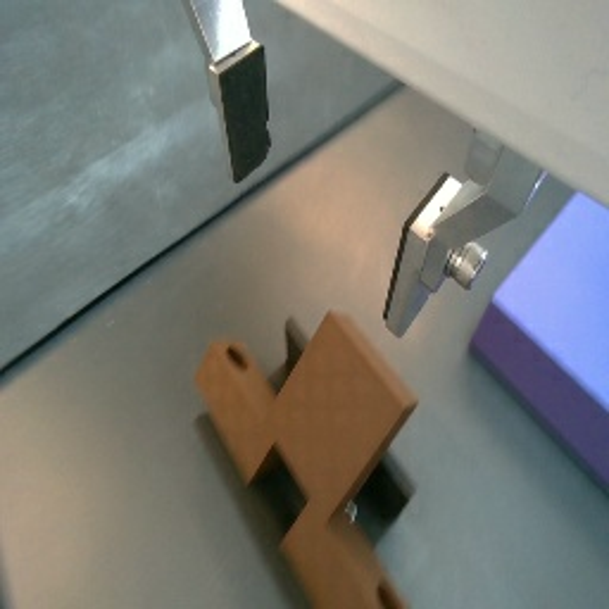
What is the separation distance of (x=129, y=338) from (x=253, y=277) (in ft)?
0.382

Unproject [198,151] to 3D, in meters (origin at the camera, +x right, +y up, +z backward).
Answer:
(-0.099, 0.114, -0.368)

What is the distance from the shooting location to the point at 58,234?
320 mm

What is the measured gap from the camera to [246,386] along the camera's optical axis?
250mm

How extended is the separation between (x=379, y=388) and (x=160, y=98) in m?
0.295

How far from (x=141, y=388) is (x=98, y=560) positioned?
0.095 m

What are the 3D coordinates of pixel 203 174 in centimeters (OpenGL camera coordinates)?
(-9.4, 9.7, -37.1)

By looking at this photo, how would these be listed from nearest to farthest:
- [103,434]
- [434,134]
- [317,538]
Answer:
[317,538] < [103,434] < [434,134]

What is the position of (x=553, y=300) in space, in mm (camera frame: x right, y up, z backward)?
(185, 2, -267)

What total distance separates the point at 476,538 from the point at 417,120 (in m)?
0.350

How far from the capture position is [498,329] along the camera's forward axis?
0.907 feet

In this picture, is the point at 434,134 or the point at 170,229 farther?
the point at 434,134

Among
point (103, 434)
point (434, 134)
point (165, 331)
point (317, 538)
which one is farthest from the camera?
point (434, 134)

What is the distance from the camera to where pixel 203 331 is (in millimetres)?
325

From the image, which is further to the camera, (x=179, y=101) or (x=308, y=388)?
(x=179, y=101)

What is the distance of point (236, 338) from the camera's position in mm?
321

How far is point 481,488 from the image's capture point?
26.3 cm

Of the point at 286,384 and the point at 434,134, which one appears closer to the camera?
the point at 286,384

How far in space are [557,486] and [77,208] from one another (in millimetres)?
419

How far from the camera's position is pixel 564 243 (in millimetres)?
290

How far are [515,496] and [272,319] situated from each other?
210 millimetres

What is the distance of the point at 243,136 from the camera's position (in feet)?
0.493

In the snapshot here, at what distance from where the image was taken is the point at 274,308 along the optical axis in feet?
1.098
